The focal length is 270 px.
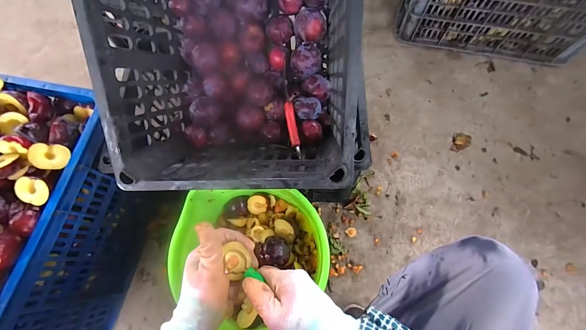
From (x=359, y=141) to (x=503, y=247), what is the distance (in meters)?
0.25

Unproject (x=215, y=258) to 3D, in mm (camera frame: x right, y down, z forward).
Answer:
(-91, 109, 317)

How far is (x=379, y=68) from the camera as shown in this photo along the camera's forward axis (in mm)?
862

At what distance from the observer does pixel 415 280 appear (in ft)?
1.17

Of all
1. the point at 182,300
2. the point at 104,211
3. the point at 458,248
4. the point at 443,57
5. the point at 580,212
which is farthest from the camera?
the point at 443,57

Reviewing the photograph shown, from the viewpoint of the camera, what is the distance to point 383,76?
2.779 ft

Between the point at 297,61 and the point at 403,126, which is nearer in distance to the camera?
the point at 297,61

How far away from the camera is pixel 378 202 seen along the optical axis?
72.4 cm

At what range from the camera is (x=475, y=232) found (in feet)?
2.24

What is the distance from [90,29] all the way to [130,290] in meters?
0.63

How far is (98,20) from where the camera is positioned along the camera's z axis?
0.34m

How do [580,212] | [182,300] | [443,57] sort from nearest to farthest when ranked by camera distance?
[182,300]
[580,212]
[443,57]

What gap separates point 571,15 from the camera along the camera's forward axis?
2.143 feet

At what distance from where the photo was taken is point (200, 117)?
0.52 metres

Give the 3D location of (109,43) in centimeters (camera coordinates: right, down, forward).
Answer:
(-24.3, -16.2, 35.8)

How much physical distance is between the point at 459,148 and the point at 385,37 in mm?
424

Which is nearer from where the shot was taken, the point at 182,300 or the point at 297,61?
the point at 182,300

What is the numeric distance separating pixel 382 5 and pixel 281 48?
618 mm

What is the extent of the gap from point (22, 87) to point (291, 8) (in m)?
0.55

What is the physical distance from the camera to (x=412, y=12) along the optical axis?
0.79 m

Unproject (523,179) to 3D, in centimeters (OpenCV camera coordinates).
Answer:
(62.1, 3.9, 72.7)

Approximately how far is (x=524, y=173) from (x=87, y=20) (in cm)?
98.7
